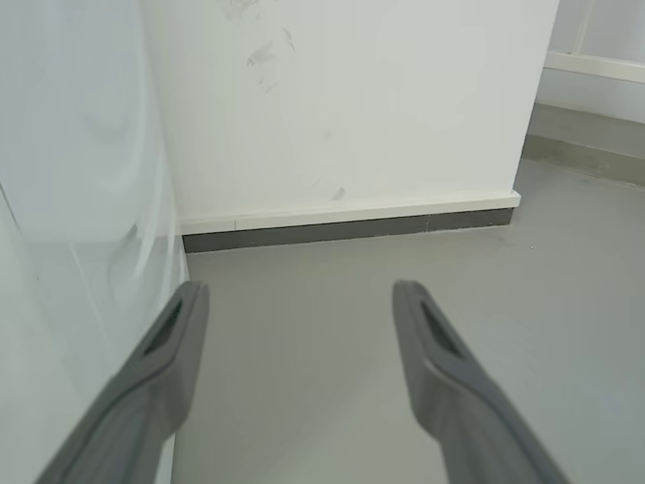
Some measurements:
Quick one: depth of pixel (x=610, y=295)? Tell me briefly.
Roughly 33.0 in.
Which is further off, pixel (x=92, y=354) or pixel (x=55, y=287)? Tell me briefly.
The farther one is pixel (x=92, y=354).
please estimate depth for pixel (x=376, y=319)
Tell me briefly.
That's 31.1 in.
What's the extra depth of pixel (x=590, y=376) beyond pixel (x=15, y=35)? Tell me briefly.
By about 16.9 in.
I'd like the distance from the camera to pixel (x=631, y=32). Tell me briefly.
Pixel (x=631, y=32) sits about 50.7 in away.
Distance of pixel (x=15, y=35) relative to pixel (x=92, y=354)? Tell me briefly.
I get 8.3 in.
